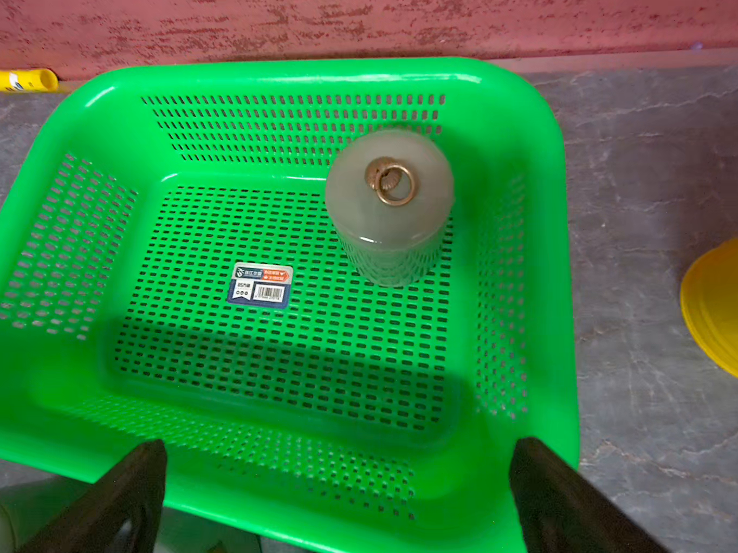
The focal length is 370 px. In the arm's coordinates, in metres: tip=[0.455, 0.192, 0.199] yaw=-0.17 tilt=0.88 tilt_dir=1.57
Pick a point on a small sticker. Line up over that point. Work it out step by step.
Small sticker: pixel (260, 282)
Spot straight below the gripper: (385, 437)
Offset right in the picture ≈ -0.099 m
Offset up in the picture ≈ 0.111 m
Picture right, in the arm's axes = (cos(yaw), sin(yaw)) = (cos(-0.17), sin(-0.17)) = (0.986, -0.169)
Picture up, in the arm's axes = (-sin(yaw), cos(yaw)) = (0.169, 0.986)
Move = offset right × picture right + offset up × picture up = -0.099 × (0.986, -0.169) + 0.111 × (0.169, 0.986) = (-0.079, 0.126) m
Target = tip + move = (0.455, 0.192) + (-0.079, 0.126) = (0.376, 0.318) m
Distance to move = √((-0.079)² + 0.126²) = 0.149 m
Lined up already (within 0.02 m)? 0.149 ≥ 0.02, so no
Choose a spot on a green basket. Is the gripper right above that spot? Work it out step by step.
Green basket: pixel (340, 416)
Spot straight below the gripper: (385, 437)
Offset right in the picture ≈ -0.032 m
Offset up in the picture ≈ 0.013 m
Picture right, in the arm's axes = (cos(yaw), sin(yaw)) = (cos(-0.17), sin(-0.17)) = (0.986, -0.169)
Picture up, in the arm's axes = (-sin(yaw), cos(yaw)) = (0.169, 0.986)
Move = offset right × picture right + offset up × picture up = -0.032 × (0.986, -0.169) + 0.013 × (0.169, 0.986) = (-0.029, 0.018) m
Target = tip + move = (0.455, 0.192) + (-0.029, 0.018) = (0.426, 0.210) m
Distance to move = √((-0.029)² + 0.018²) = 0.034 m
Lined up (within 0.02 m)? 0.034 ≥ 0.02, so no
